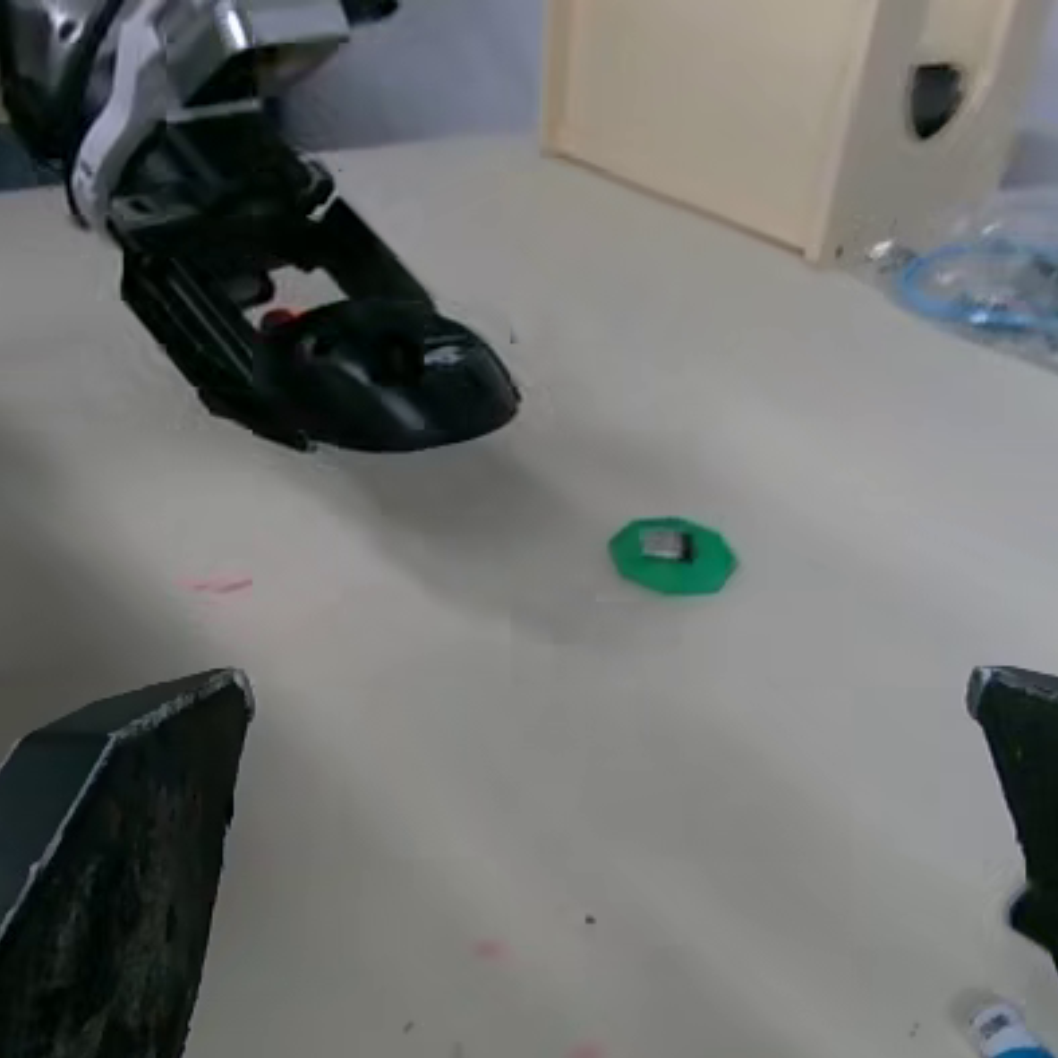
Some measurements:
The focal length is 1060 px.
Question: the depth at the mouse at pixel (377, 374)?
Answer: 11.7 inches.

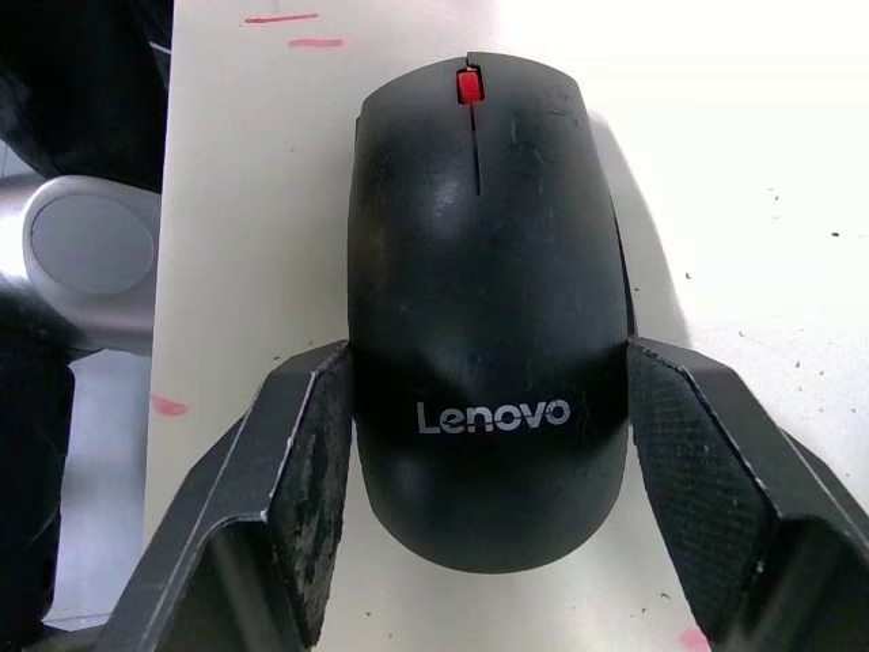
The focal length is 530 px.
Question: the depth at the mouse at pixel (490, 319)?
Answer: 3.5 inches.

